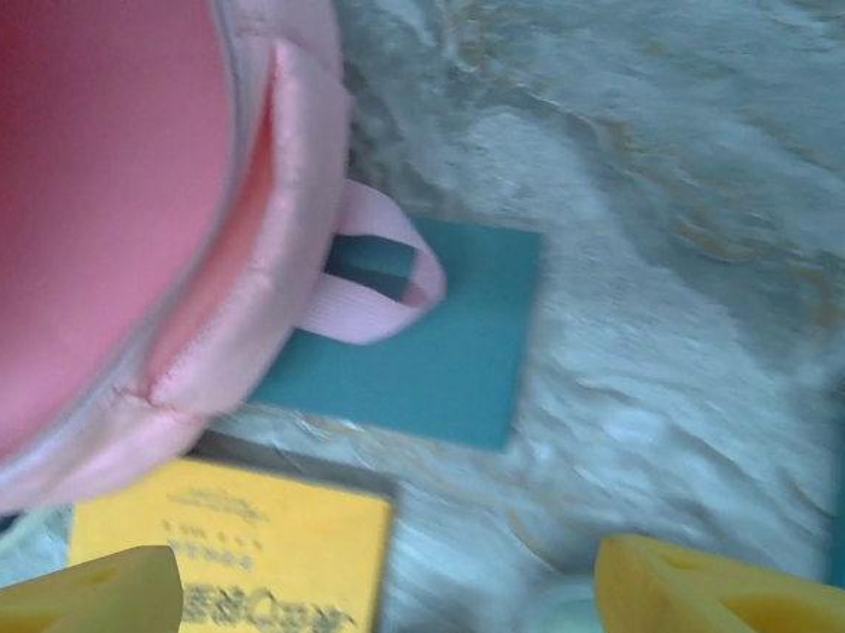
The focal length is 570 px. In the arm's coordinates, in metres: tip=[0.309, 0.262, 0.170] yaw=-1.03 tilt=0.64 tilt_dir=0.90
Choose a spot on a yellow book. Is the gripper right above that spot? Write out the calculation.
Yellow book: pixel (260, 563)
Spot straight below the gripper: (477, 488)
Offset right in the picture ≈ -0.092 m
Offset up in the picture ≈ -0.031 m
Picture right, in the arm's axes = (cos(yaw), sin(yaw)) = (cos(-1.03), sin(-1.03)) = (0.515, -0.857)
Picture up, in the arm's axes = (-sin(yaw), cos(yaw)) = (0.857, 0.515)
Move = offset right * picture right + offset up * picture up = -0.092 * (0.515, -0.857) + (-0.031) * (0.857, 0.515) = (-0.074, 0.063) m
Target = tip + move = (0.309, 0.262) + (-0.074, 0.063) = (0.235, 0.325) m
Length of the move = sqrt((-0.074)^2 + 0.063^2) = 0.097 m
Lined up (within 0.02 m)? 0.097 >= 0.02, so no
